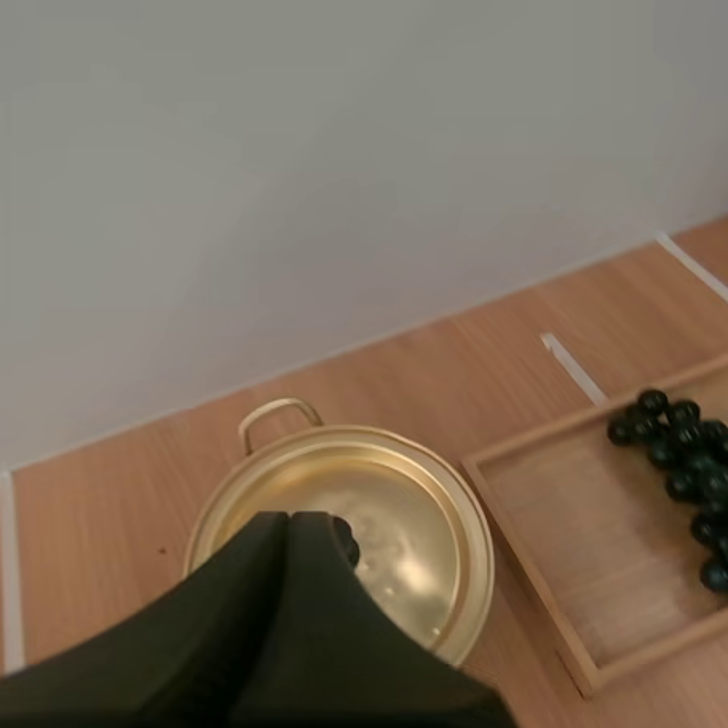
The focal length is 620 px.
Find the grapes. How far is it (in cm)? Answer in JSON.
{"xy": [720, 495], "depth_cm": 35.9}
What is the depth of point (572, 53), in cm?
40.6
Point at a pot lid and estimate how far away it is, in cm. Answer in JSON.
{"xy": [395, 519], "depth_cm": 35.6}
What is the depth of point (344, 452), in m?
0.390
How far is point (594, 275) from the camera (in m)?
0.568
